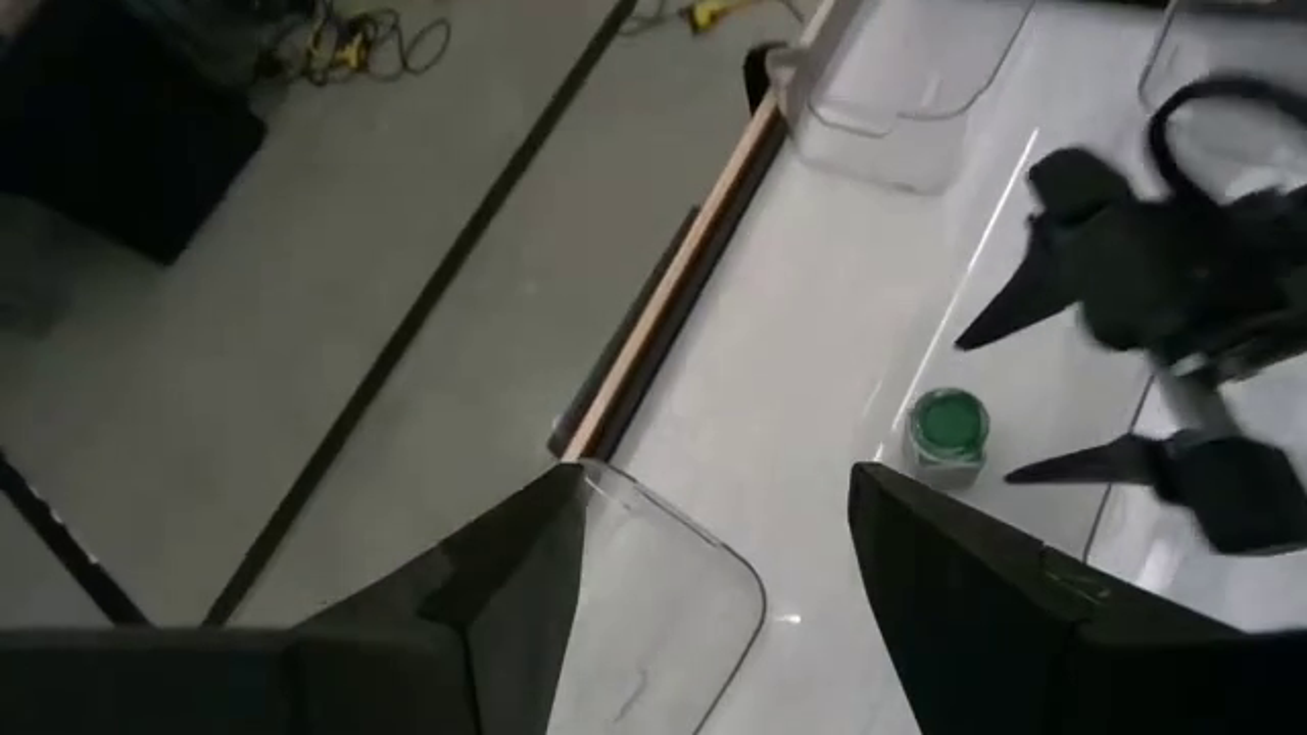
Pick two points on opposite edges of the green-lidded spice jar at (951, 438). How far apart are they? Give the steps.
True span ≈ 4.5 cm
Edge pixels: (905, 438), (985, 438)
Span in the image = 985 − 905 = 80 px
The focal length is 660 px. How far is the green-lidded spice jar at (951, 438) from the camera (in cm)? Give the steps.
Depth = focal length × true span ÷ span in the image = 660 × 4.5 ÷ 80 = 37.1 cm
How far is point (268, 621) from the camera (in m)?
1.564
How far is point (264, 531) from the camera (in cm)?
166.6
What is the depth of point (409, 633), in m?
0.055
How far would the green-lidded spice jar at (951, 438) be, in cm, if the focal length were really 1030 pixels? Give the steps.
Depth = focal length × true span ÷ span in the image = 1030 × 4.5 ÷ 80 = 57.9 cm
